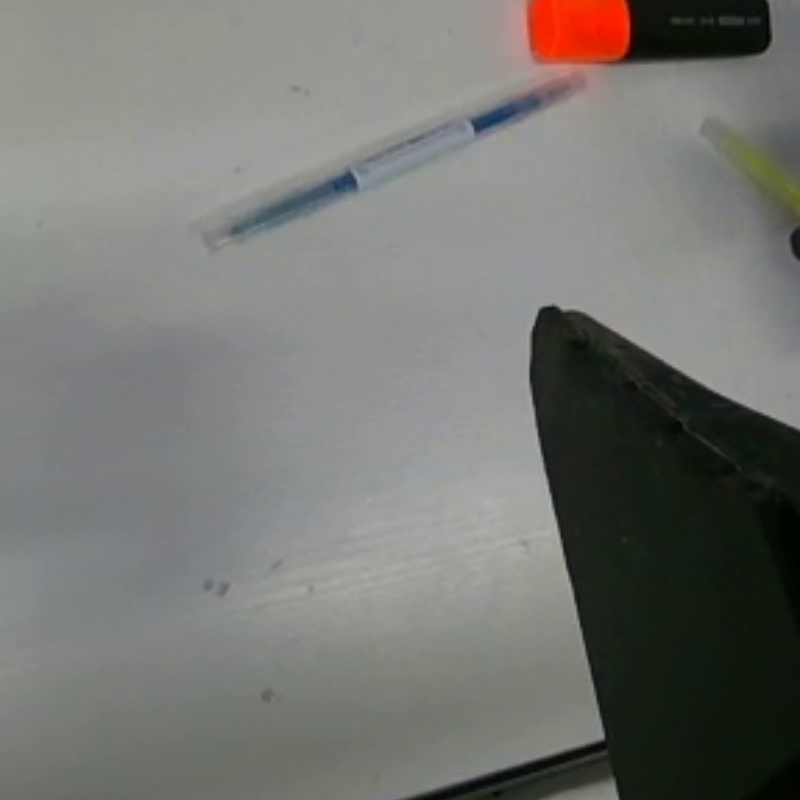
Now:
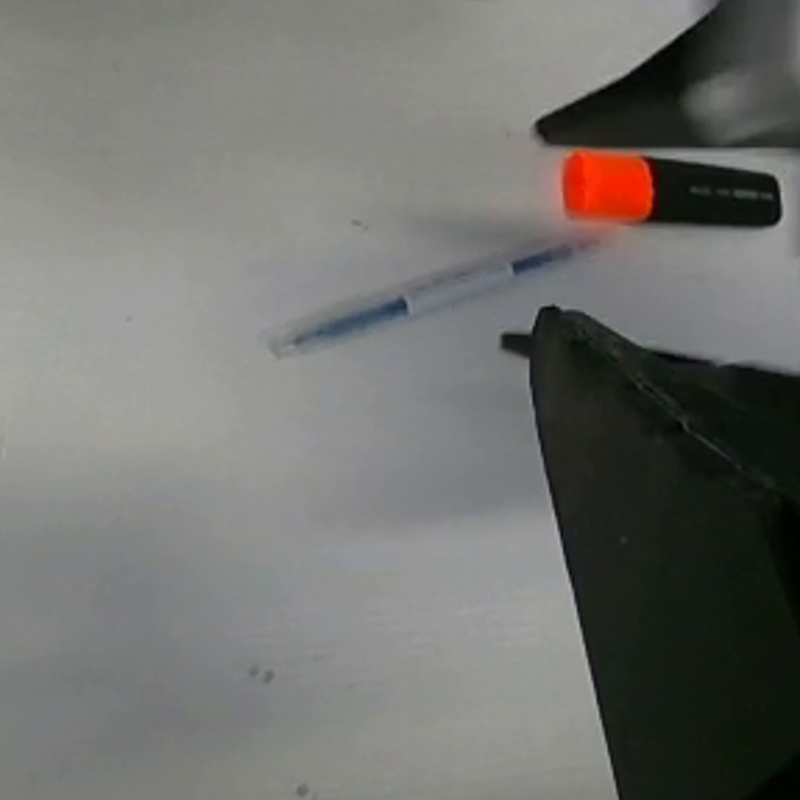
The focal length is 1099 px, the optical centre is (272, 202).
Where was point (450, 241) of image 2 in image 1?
[402, 100]
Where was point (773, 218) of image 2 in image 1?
[763, 44]
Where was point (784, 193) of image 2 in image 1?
[772, 14]
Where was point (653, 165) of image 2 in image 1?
out of view
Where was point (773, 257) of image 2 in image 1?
[767, 89]
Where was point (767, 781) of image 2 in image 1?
on the gripper
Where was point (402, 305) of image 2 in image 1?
[350, 180]
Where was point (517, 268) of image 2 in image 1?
[478, 127]
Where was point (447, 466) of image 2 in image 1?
[407, 350]
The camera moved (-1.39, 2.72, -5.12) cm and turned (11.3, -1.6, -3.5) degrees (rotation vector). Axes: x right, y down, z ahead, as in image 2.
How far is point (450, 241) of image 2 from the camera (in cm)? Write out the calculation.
In image 1: (402, 100)
Lens distortion: small
Corrected for the turn = (402, 100) rotated by (-11.3, 1.6, 3.5) degrees = (433, 327)
Shift in y = 327 − 241 = 86 px
Pixels from centre = 327 − 202 = 125 px
Depth = (focal length × move down − pixels from centre × move ahead) / shift = (1099 × 2.72 − 125 × (-5.12)) / 86 = (2989.28 − (-640)) / 86 = 3629.28 / 86 = 42.2 cm
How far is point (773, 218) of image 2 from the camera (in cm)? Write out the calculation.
In image 1: (763, 44)
Lens distortion: small
Corrected for the turn = (763, 44) rotated by (-11.3, 1.6, 3.5) degrees = (799, 293)
Shift in y = 293 − 218 = 75 px
Pixels from centre = 293 − 202 = 91 px
Depth = (focal length × move down − pixels from centre × move ahead) / shift = (1099 × 2.72 − 91 × (-5.12)) / 75 = (2989.28 − (-465.92)) / 75 = 3455.2 / 75 = 46.1 cm
